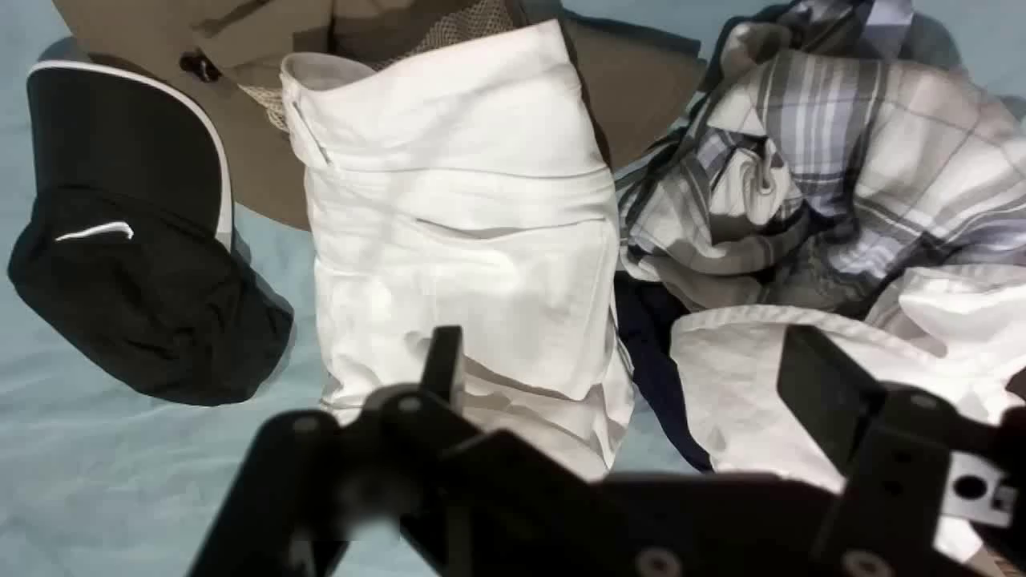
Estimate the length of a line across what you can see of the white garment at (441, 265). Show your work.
True size ≈ 18.7 cm
Edges: (315, 282), (617, 243)
Apparent size = √((617 − 315)² + (282 − 243)²) = 305 px
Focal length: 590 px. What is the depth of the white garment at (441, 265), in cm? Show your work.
Depth = focal length × true size ÷ apparent size = 590 × 18.7 ÷ 305 = 36.2 cm
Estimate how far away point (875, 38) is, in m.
0.328
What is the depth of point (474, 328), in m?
0.397
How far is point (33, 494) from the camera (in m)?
0.618
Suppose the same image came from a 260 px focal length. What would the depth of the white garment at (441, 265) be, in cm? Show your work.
Depth = focal length × true size ÷ apparent size = 260 × 18.7 ÷ 305 = 15.9 cm
